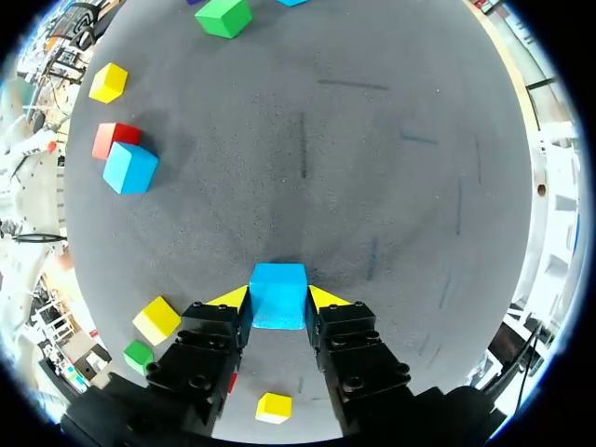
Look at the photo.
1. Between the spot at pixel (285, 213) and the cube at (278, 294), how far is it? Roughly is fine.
50 mm
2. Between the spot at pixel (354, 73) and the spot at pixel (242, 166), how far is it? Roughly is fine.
103 mm
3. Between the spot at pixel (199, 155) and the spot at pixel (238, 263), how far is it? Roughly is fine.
79 mm
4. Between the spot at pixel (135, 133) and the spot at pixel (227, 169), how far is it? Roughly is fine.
97 mm
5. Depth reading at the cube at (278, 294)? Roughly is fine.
95 mm
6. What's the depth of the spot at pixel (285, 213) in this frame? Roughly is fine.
122 mm
